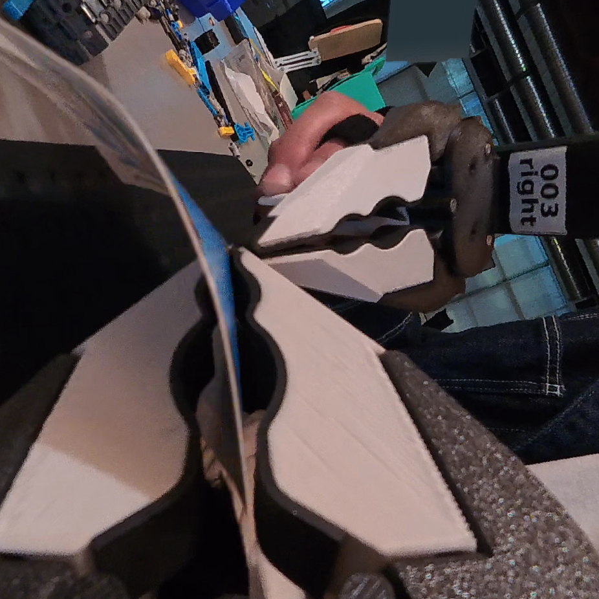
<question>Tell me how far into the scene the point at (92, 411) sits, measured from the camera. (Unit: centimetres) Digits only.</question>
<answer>7.9</answer>
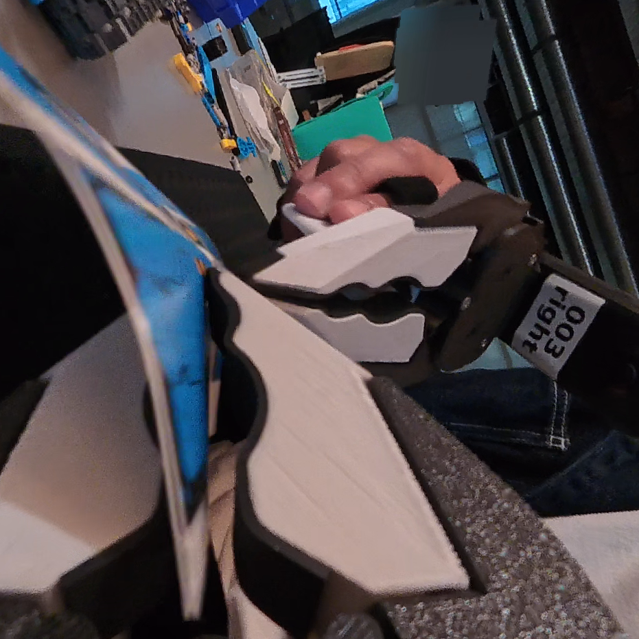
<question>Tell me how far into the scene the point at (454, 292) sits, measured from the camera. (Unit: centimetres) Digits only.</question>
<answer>24.7</answer>
